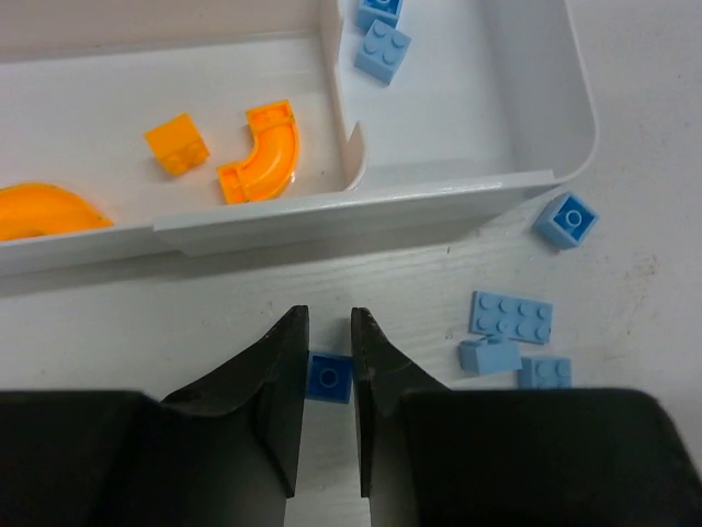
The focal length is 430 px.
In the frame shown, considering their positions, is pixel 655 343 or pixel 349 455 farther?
pixel 655 343

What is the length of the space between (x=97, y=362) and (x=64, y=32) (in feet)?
0.37

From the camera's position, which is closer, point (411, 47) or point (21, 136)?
point (21, 136)

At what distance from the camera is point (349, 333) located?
6.23 inches

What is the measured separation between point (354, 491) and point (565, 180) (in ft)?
0.41

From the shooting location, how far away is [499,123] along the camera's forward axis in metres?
0.17

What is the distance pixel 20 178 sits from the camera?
0.477ft

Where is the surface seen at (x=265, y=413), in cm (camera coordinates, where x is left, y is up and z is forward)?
(1.3, -2.1, 6.4)

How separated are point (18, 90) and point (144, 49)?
0.04 metres

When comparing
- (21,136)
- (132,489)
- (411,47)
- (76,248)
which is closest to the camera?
(132,489)

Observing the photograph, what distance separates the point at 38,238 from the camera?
11.1 centimetres

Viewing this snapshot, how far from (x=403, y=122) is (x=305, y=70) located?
4.2cm

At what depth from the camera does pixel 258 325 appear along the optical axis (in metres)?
0.15

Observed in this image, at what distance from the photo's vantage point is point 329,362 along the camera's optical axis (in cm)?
15.2

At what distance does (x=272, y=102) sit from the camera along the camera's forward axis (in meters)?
0.16

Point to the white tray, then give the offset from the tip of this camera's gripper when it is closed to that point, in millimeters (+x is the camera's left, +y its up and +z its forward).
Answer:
(362, 203), offset (-8, 34, -30)

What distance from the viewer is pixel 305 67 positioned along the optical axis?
0.533ft

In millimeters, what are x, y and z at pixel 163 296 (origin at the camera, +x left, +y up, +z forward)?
(67, -10, 151)

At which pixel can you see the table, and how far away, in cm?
(132,298), 14.9 cm
